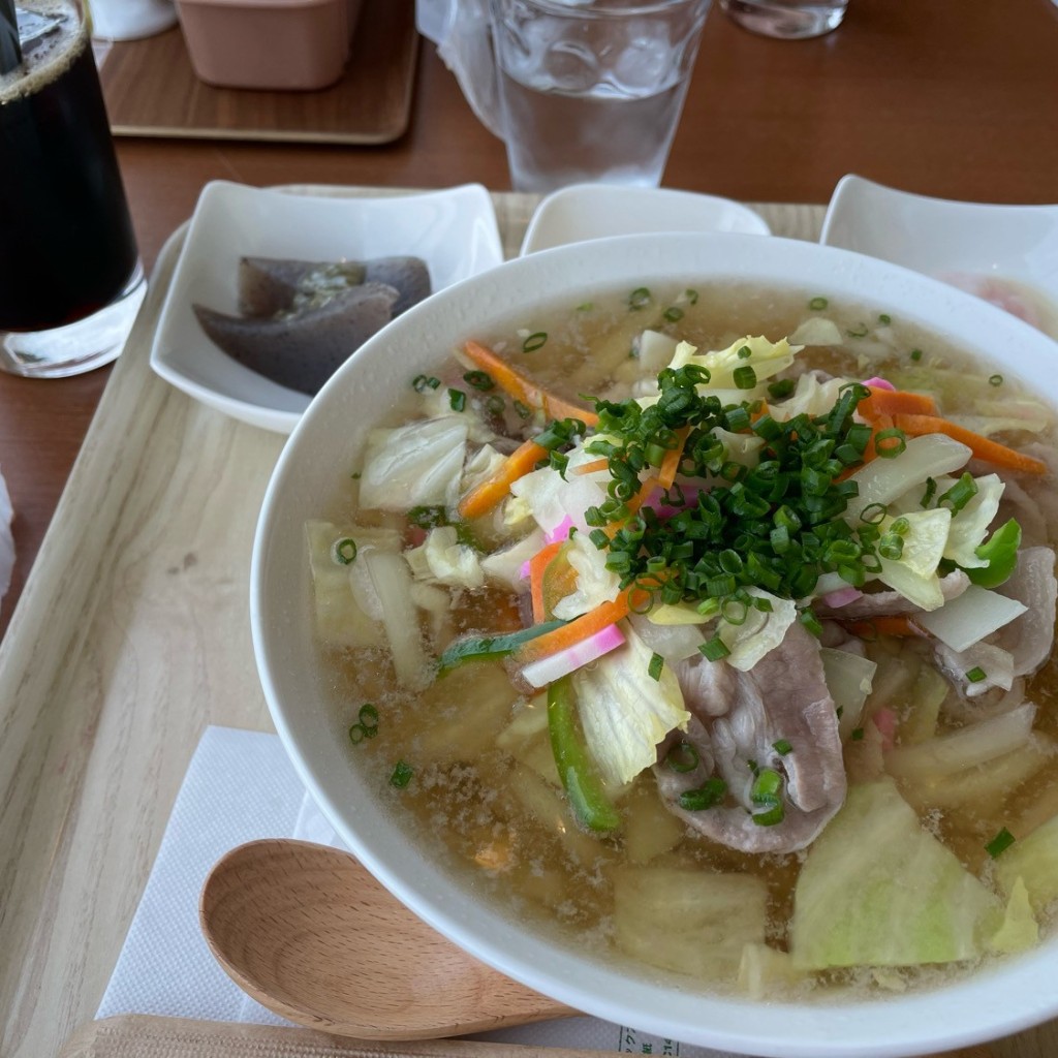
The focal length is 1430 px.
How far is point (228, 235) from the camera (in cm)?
48.0
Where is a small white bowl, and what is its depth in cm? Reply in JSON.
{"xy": [303, 238], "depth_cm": 49.2}
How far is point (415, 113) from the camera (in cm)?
57.0
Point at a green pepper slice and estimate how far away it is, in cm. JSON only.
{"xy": [577, 761], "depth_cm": 31.0}
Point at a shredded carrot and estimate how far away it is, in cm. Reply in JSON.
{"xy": [971, 441], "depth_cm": 34.1}
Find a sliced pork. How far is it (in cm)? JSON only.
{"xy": [756, 743], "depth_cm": 30.3}
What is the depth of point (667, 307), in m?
0.39
